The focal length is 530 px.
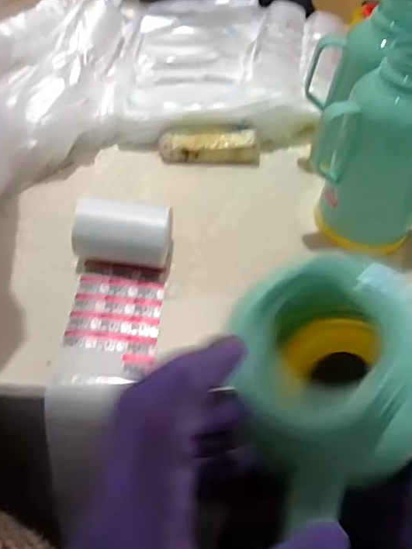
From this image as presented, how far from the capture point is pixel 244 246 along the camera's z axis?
723 millimetres

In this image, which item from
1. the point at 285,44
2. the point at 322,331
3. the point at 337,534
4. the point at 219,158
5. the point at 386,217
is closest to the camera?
the point at 337,534

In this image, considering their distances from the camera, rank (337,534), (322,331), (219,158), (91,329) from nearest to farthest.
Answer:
(337,534)
(322,331)
(91,329)
(219,158)

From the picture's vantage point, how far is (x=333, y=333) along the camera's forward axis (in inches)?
10.23

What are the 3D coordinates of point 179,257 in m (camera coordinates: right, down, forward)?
(-0.035, -0.023, 0.698)

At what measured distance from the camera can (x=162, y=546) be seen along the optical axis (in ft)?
0.650

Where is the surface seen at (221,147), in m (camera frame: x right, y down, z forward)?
(0.024, -0.196, 0.809)

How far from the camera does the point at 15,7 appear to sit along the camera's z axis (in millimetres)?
927

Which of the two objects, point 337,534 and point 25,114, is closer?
point 337,534

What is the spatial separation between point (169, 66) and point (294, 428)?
0.808 metres

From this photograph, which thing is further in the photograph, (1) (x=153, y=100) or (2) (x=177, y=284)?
(1) (x=153, y=100)

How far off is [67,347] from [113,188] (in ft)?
0.940

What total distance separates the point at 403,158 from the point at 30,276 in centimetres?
47.9

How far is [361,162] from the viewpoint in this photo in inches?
25.55

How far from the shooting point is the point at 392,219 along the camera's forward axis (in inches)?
27.39

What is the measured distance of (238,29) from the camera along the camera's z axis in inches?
39.45

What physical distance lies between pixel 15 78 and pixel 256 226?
0.420 metres

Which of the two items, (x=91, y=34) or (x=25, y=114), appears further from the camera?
(x=91, y=34)

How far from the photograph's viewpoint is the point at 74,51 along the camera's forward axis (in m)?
0.815

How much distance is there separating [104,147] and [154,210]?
25.2 cm

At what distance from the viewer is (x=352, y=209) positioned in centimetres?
69.5

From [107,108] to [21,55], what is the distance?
0.485 feet

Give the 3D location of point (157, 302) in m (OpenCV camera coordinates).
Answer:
(-0.059, 0.033, 0.652)
